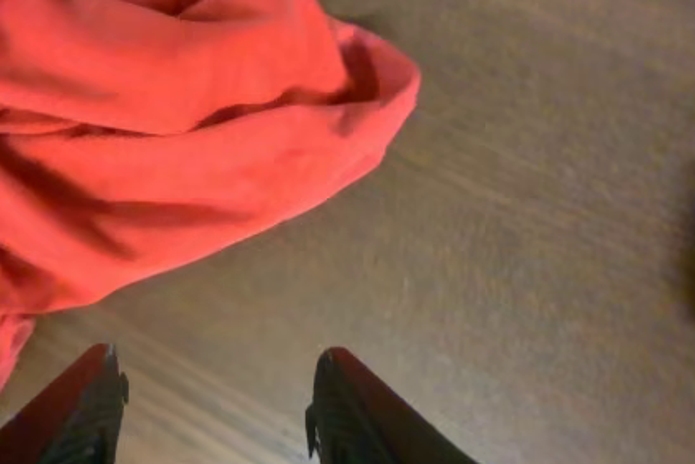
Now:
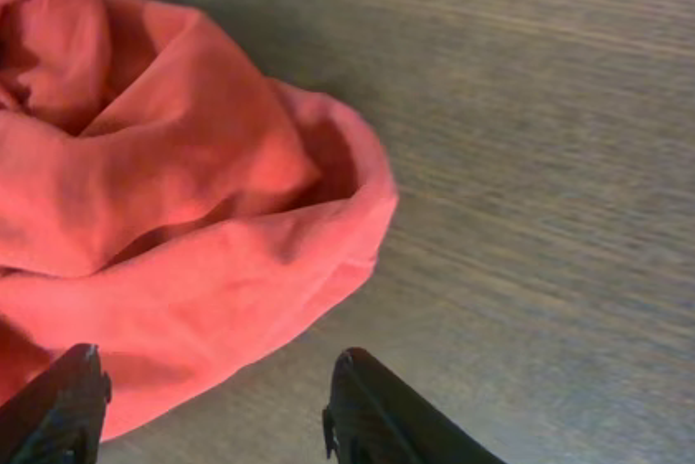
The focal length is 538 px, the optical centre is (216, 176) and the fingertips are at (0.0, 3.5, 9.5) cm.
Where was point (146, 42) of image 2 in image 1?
out of view
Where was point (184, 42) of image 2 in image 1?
out of view
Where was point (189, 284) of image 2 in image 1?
[256, 150]
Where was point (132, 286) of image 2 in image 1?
[206, 149]
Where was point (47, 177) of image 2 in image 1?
[151, 52]
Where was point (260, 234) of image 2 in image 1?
[320, 116]
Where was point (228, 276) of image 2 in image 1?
[291, 145]
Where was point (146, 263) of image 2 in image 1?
[220, 131]
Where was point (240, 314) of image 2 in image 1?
[298, 174]
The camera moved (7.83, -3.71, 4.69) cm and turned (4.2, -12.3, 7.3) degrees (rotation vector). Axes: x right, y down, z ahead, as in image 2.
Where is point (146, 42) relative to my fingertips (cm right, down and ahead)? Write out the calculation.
In image 1: out of view, so can't triangulate
Estimated depth: about 23.6 cm
Right of the camera = (x - centre x) * depth / focal length = (146 - 216) * 23.6 / 538 = -3.1 cm
Down from the camera = (y - centre y) * depth / focal length = (42 - 176) * 23.6 / 538 = -5.9 cm
Offset = (right, down, depth) - fingertips = (-3.1, -5.9, 23.6) - (0.0, 3.5, 9.5) = (-3.1, -9.4, 14.1) cm
Between the fingers? no
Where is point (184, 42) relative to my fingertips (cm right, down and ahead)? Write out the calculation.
In image 1: out of view, so can't triangulate
Estimated depth: about 20.7 cm
Right of the camera = (x - centre x) * depth / focal length = (184 - 216) * 20.7 / 538 = -1.2 cm
Down from the camera = (y - centre y) * depth / focal length = (42 - 176) * 20.7 / 538 = -5.2 cm
Offset = (right, down, depth) - fingertips = (-1.2, -5.2, 20.7) - (0.0, 3.5, 9.5) = (-1.2, -8.7, 11.2) cm
Between the fingers? no
